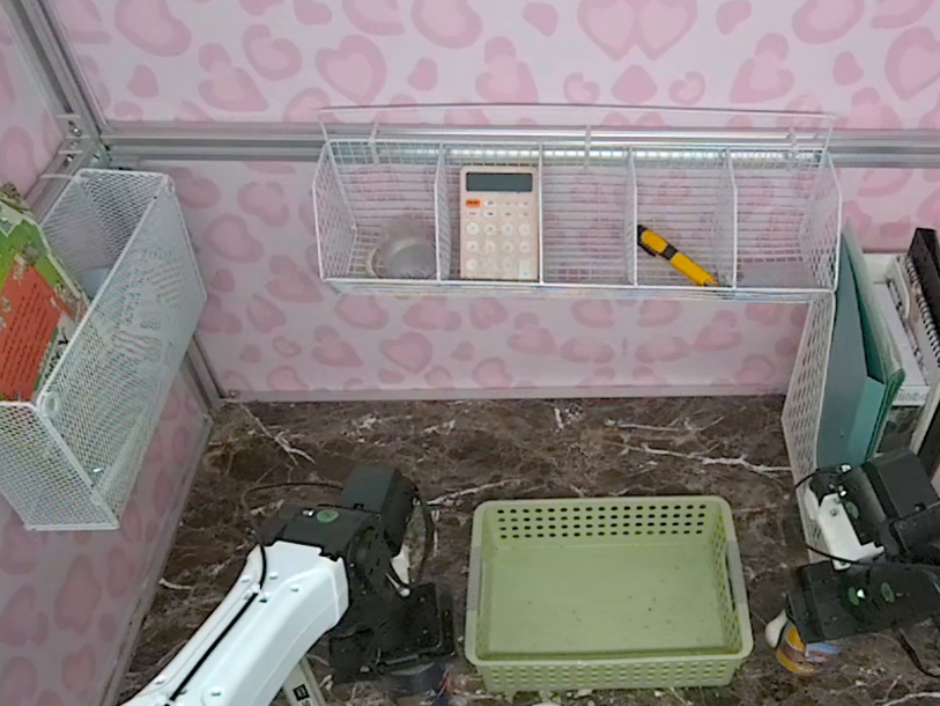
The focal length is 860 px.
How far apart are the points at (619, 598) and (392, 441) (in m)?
0.393
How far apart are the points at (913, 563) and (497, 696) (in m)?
0.502
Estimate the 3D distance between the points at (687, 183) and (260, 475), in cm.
66.4
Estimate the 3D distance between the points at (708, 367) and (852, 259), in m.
0.341
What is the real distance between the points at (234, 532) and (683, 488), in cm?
57.6
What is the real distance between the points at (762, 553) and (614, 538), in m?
0.182
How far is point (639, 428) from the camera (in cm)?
120.0
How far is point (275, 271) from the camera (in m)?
1.120
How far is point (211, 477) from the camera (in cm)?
115.1
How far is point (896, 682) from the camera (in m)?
0.951
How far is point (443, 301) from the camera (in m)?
1.161
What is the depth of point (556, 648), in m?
0.983
